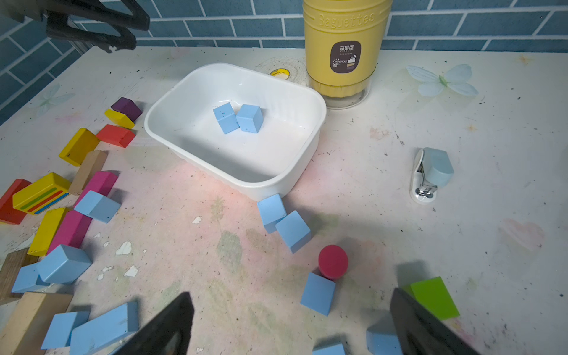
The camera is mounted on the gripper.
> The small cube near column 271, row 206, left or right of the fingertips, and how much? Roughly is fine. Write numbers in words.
two centimetres to the left
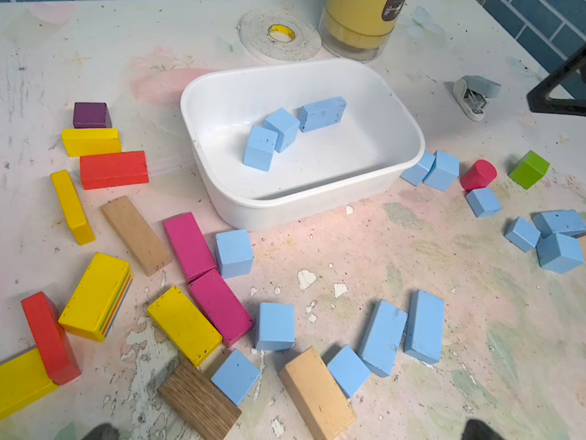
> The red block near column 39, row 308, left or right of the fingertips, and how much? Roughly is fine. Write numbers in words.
eighteen centimetres to the left
